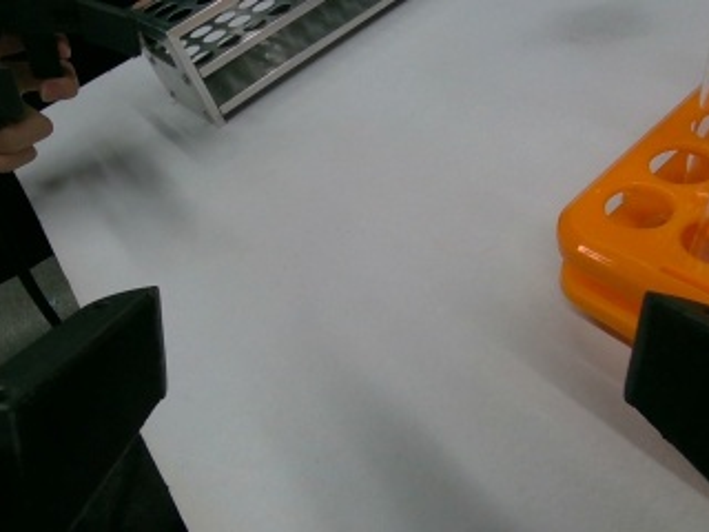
Given 70 mm, is the orange rack located at (676, 222) nearer the camera than that? True or false?
False
how far between the orange rack located at (676, 222) and the surface at (552, 422)
Report lengths in mm. A rough figure will do.
That's roughly 71 mm.
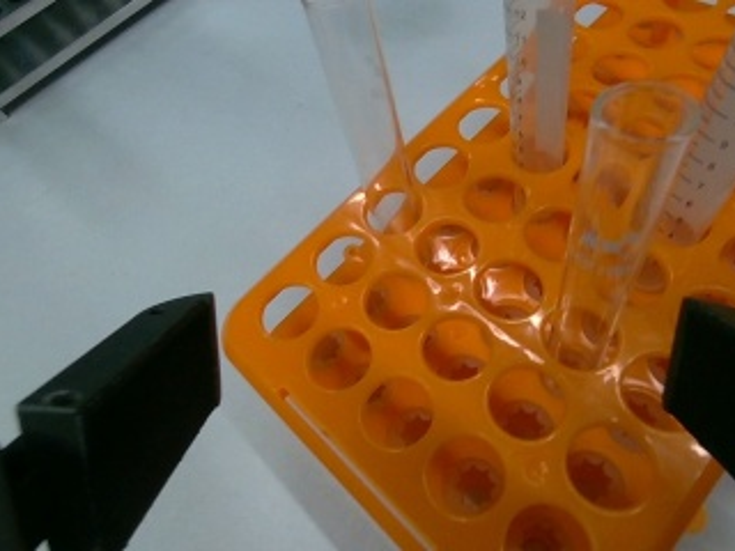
Given 60 mm, is the orange rack located at (547, 345) nearer the camera than that? True or false?
False
how far between the surface at (166, 285) and the surface at (338, 471)
Report lengths in mm. A rough figure will do.
That's roughly 138 mm.
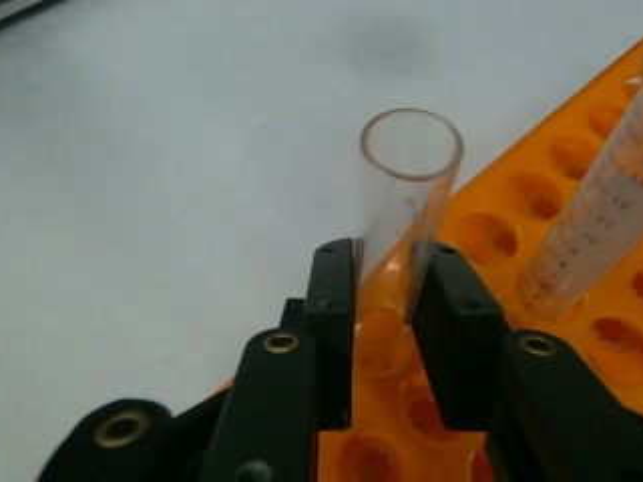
Given 110 mm, is the surface at (15, 83) nearer the camera than that? True or false?
False
how far between the surface at (324, 298) and the surface at (15, 83)
Report lengths in mm. A rough figure will do.
That's roughly 256 mm.
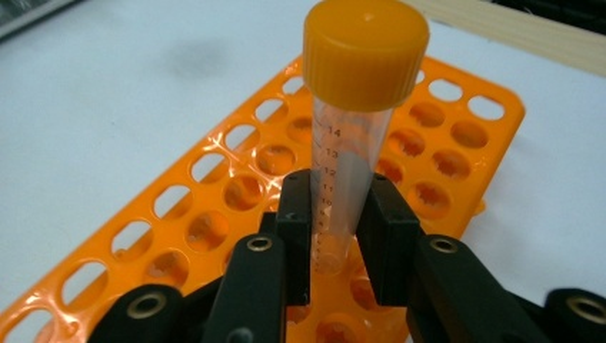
Given 80 mm, is the surface at (542, 275) nearer the camera than that? True or false?
False
how far between the surface at (272, 102) and the surface at (137, 96)
Report lengths in mm. A rough figure will do.
That's roughly 134 mm.
